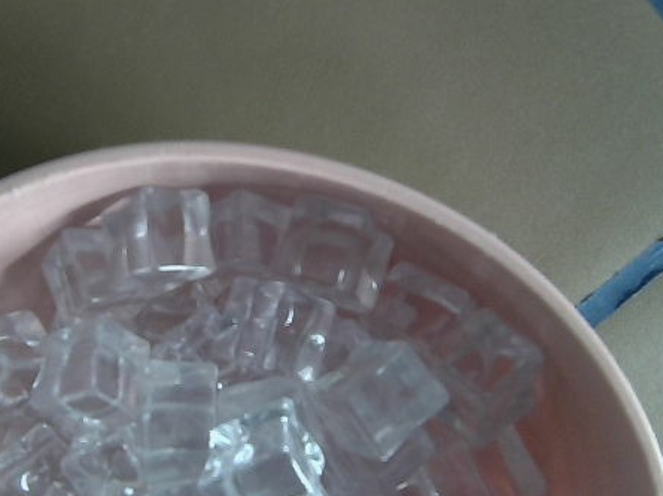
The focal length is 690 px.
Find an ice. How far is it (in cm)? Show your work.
Pixel: (334, 249)
Edge pixels: (287, 231), (383, 270)
Size in pixels = sqrt((383 - 287)**2 + (270 - 231)**2) = 104 px
Real size ~ 2.7 cm
Depth = focal length * real size / size in pixels = 690 * 2.7 / 104 = 17.9 cm
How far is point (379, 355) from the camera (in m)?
0.170
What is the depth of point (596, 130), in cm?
22.1
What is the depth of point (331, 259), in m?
0.172
